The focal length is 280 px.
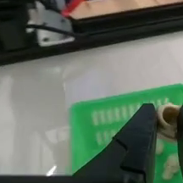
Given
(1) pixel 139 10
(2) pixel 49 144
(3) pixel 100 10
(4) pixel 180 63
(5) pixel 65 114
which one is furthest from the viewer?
(3) pixel 100 10

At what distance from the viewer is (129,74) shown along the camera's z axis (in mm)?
380

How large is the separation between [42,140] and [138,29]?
234mm

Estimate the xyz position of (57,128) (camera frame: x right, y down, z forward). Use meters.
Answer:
(-0.035, 0.041, 0.326)

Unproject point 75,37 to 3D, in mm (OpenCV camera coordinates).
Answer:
(-24, -83, 435)

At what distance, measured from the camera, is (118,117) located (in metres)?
0.269

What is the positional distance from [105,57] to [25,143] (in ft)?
0.568

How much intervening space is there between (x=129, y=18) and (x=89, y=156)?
295 mm

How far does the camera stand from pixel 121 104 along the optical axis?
26.3cm

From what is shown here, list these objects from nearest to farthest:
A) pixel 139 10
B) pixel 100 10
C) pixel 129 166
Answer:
pixel 129 166 → pixel 139 10 → pixel 100 10

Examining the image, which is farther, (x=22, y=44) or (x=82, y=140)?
(x=22, y=44)

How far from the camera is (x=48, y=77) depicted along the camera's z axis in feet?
1.315

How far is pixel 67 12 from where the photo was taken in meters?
0.482

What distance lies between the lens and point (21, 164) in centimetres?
29.7

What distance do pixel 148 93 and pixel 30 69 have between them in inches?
8.56

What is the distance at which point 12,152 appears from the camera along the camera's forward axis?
0.311m

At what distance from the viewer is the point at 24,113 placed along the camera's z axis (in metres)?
0.352

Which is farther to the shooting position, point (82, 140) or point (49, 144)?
point (49, 144)

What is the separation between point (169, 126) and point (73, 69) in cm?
30.4

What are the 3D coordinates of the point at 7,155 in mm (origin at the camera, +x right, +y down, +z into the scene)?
(-84, 65, 309)

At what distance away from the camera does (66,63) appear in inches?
16.54

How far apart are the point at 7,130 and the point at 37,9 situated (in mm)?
189

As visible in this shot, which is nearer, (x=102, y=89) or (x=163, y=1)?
(x=102, y=89)
